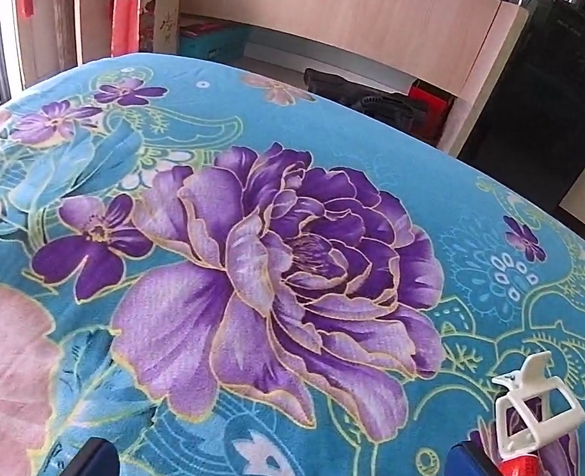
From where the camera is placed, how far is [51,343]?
0.501 ft

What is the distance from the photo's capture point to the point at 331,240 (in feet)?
0.782

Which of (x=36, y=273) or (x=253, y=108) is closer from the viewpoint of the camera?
(x=36, y=273)

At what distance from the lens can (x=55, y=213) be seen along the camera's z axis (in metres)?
0.199

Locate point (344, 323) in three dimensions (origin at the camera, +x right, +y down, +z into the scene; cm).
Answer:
(2.7, 4.4, 19.8)

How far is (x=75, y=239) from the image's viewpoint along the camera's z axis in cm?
19.3

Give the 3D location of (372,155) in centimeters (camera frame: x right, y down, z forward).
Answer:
(6.6, -7.0, 31.9)

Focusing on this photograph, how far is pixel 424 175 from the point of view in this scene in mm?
315

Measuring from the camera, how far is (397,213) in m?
0.271

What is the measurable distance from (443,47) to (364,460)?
1.323 metres

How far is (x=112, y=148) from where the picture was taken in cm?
26.2

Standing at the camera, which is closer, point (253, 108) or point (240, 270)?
point (240, 270)

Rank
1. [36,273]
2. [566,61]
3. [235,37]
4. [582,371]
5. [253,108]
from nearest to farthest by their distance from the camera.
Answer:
[36,273] < [582,371] < [253,108] < [566,61] < [235,37]

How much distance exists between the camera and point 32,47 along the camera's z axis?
1046mm

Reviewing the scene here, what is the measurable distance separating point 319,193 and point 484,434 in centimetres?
18.3

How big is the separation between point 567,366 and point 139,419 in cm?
26.4

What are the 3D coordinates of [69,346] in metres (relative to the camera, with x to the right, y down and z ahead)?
(-0.103, 0.045, 0.154)

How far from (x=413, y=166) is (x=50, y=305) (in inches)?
11.25

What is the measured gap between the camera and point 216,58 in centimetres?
142.8

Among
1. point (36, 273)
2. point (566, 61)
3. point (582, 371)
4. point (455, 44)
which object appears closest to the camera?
point (36, 273)

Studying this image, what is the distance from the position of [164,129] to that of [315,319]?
7.63 inches

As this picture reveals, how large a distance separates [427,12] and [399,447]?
131.3cm

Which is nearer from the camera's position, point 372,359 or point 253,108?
point 372,359
